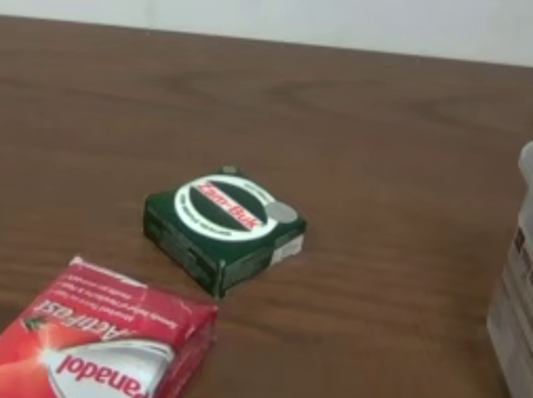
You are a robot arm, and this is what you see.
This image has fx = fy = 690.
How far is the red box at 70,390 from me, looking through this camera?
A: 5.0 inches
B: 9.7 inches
B
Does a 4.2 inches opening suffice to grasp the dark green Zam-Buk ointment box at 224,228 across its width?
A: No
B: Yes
B
